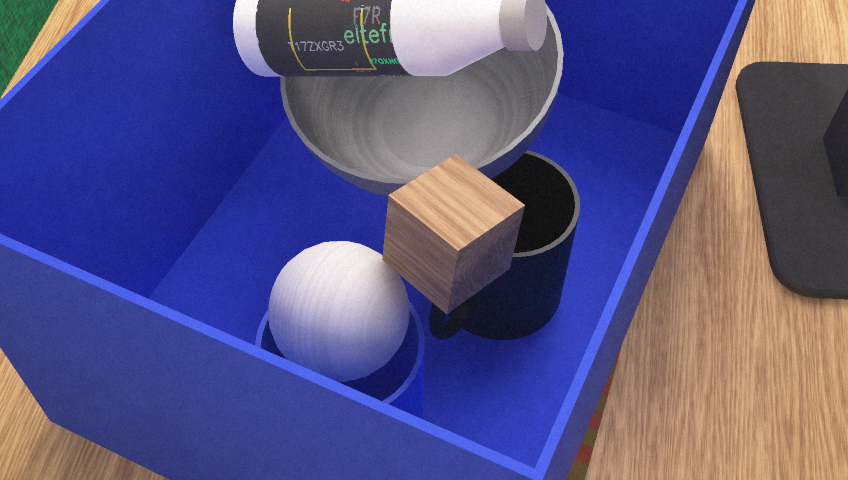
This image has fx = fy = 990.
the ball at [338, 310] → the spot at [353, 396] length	0.101 meters.
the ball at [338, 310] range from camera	0.474 meters.
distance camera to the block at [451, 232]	0.454 meters.
